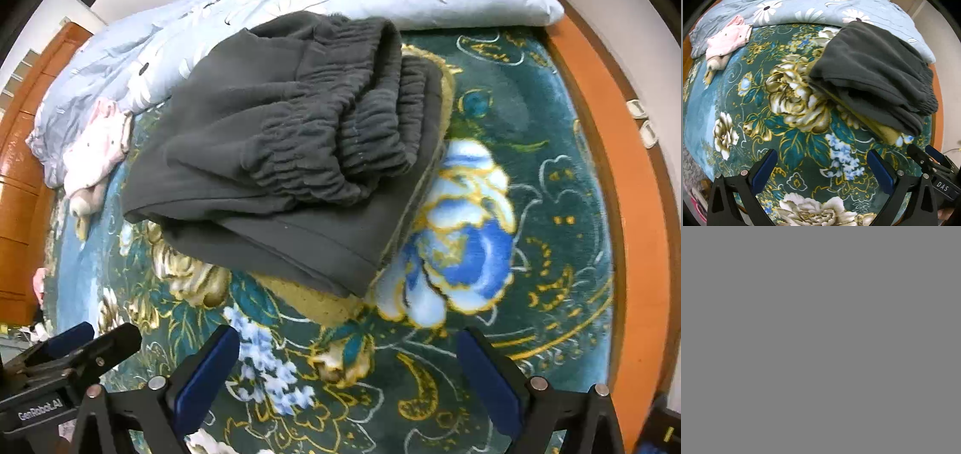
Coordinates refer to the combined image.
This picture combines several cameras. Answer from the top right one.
* **the folded mustard-yellow garment at [888, 133] camera depth:** 18 cm
* **camera range to the spot at [830, 96]:** 26 cm
* **camera proximity the spot at [873, 184] vs the spot at [755, 53]:** the spot at [873, 184]
